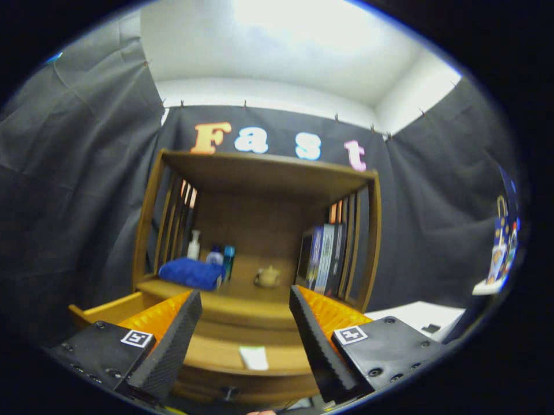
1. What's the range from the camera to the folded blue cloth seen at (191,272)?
about 0.474 m
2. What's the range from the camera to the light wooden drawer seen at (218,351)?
about 0.277 m
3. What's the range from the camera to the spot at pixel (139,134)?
about 0.972 m
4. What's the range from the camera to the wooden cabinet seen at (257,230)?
about 0.780 m
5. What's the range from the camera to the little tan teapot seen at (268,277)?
about 0.633 m
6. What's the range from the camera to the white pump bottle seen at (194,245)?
about 0.680 m
